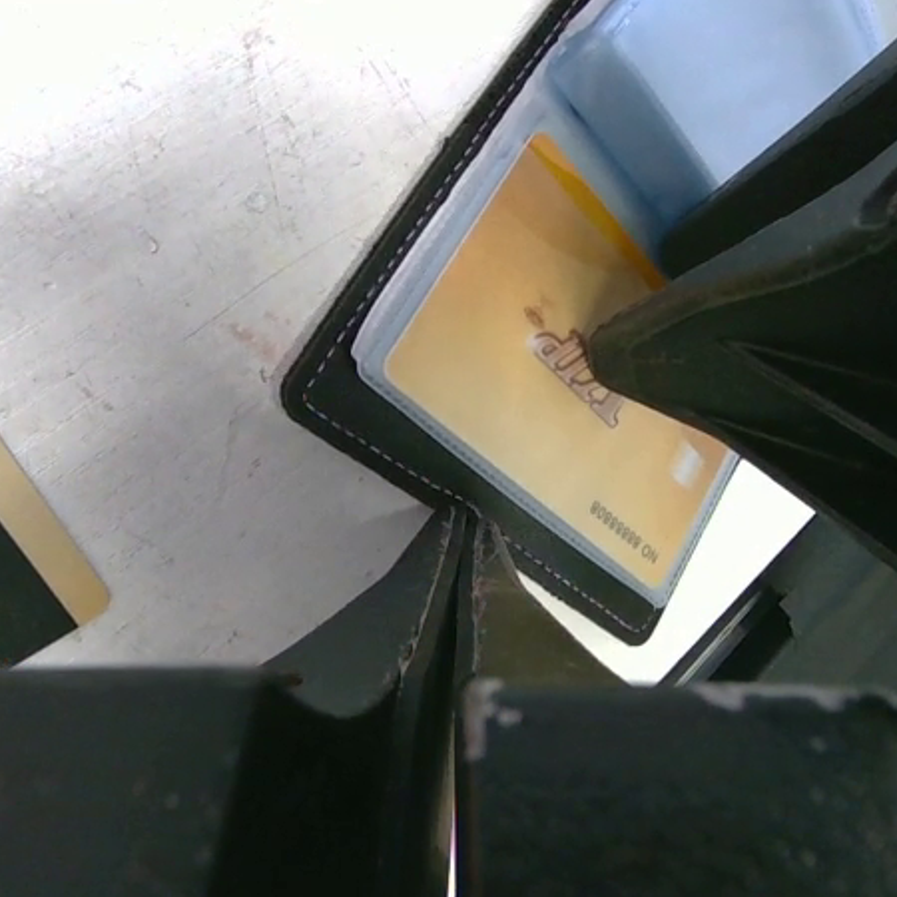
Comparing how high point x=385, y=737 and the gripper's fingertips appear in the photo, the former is lower.
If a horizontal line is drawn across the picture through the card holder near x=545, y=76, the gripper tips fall below it.
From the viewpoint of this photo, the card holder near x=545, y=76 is 14 cm away.
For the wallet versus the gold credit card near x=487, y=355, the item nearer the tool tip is the gold credit card.
